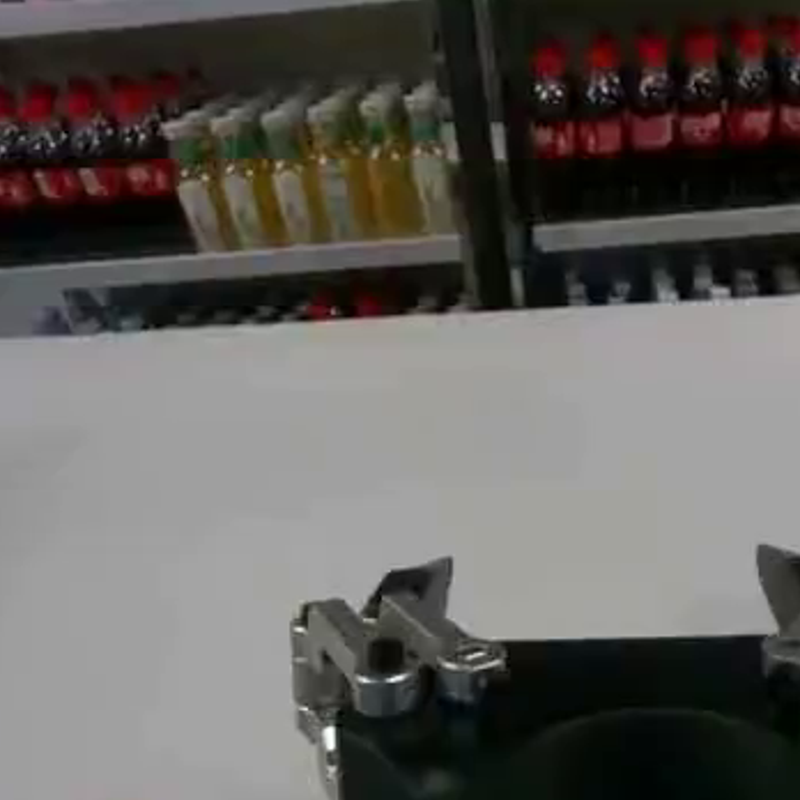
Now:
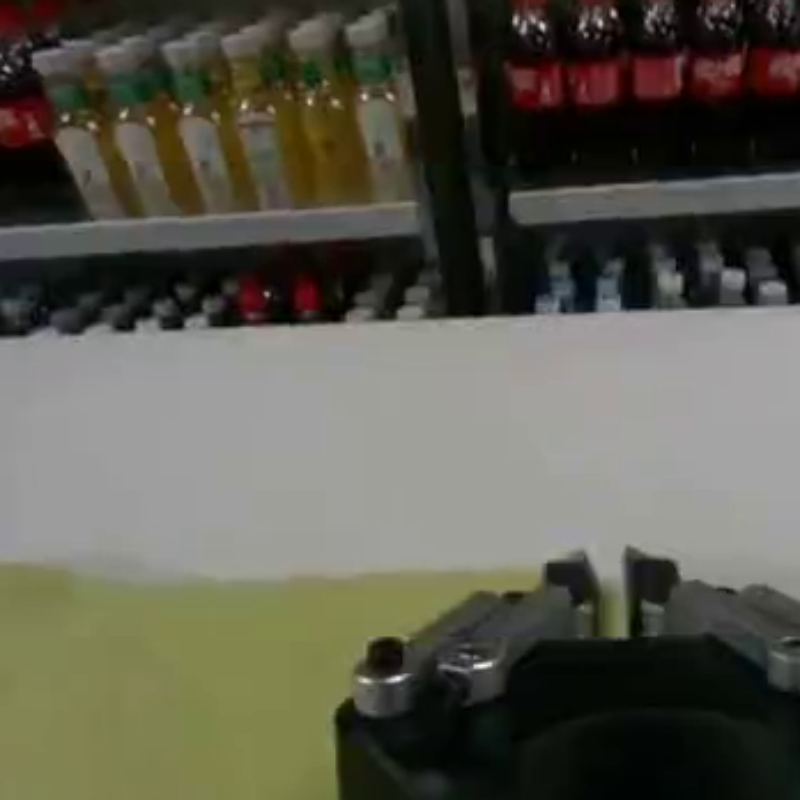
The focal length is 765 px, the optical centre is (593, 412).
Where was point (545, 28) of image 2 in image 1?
[561, 94]
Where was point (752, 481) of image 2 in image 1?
[671, 397]
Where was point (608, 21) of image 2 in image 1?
[611, 87]
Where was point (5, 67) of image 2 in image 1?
[141, 135]
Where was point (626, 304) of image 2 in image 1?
hidden
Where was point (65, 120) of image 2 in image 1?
[184, 174]
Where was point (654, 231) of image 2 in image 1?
[655, 256]
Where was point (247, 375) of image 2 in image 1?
[351, 347]
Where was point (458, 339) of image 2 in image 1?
[491, 323]
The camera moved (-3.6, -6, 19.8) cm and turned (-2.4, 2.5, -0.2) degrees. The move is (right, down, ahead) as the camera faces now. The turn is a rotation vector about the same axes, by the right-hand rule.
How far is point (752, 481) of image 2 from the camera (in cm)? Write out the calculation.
Same point in image 1: (671, 397)
Lens distortion: small
Corrected for the turn = (671, 397) rotated by (2.4, -2.5, 0.2) degrees = (638, 365)
Shift in y = 365 − 481 = -116 px
Pixels from centre = 365 − 412 = -47 px
Depth = (focal length × move down − pixels from centre × move ahead) ÷ shift = (765 × (-6) − (-47) × 19.8) ÷ (-116) = (-4590 − (-930.6)) ÷ (-116) = -3659.4 ÷ (-116) = 31.5 cm
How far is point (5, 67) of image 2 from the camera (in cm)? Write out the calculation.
Same point in image 1: (141, 135)
Lens distortion: too large to triangulate
Estimated depth ≈ 87.4 cm
